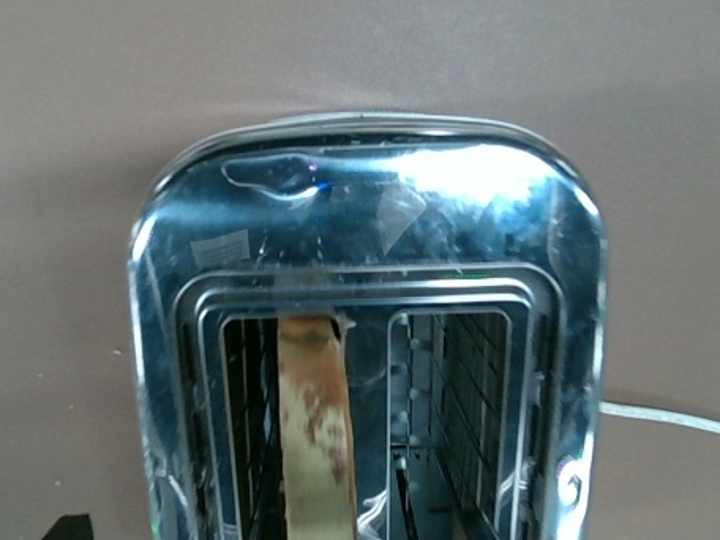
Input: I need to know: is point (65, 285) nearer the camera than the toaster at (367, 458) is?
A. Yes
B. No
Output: B
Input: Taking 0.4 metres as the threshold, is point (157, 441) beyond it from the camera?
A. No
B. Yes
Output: A
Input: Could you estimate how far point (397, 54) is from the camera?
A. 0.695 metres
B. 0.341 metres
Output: B
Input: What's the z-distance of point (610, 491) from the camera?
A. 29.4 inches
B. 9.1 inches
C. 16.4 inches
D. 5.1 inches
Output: C
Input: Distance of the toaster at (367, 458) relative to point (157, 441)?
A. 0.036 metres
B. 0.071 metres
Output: B
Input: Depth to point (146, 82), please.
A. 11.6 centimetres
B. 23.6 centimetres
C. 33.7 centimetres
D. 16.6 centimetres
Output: C
